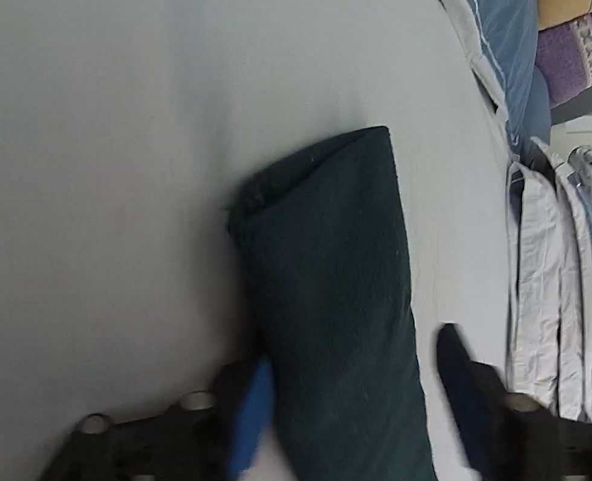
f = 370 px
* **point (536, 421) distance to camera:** 58 mm
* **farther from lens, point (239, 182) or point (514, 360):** Point (514, 360)
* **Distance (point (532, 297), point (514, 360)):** 140 mm
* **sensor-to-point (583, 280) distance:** 641 mm
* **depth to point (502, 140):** 640 mm
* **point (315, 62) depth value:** 170 mm
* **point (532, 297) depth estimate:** 645 mm
